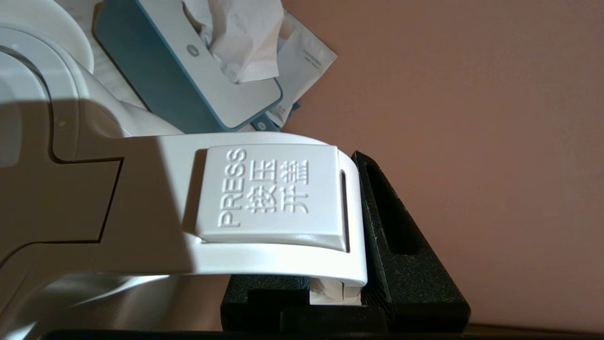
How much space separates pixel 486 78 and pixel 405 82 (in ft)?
0.311

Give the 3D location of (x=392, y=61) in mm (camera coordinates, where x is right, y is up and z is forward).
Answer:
(115, 142, 390)

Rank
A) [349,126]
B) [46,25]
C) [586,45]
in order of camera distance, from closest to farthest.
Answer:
1. [46,25]
2. [586,45]
3. [349,126]

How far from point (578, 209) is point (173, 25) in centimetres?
57.6

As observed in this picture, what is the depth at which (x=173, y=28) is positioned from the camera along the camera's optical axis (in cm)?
29.5

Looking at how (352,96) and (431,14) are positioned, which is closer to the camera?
(431,14)

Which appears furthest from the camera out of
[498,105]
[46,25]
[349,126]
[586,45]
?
[349,126]

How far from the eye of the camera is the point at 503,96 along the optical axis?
37.0 centimetres

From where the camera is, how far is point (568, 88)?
0.341 m

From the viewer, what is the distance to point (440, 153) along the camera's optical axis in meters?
0.450

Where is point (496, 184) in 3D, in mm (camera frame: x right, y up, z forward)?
(290, -19, 450)

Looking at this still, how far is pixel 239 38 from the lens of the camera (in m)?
0.313

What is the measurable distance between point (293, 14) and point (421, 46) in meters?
0.167

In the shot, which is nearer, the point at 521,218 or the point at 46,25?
the point at 46,25

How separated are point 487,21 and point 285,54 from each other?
0.795ft

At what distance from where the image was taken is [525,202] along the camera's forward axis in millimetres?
452

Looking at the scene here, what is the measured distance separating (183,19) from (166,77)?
0.208 ft

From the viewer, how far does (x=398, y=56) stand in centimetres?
38.3

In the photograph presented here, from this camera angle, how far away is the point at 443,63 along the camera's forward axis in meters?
0.370

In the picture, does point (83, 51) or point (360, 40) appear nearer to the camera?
point (83, 51)

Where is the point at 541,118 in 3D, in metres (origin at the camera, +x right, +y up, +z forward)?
(0.295, 0.065, 0.371)

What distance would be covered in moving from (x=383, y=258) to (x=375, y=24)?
0.360m

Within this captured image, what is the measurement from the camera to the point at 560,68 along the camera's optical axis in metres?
0.331
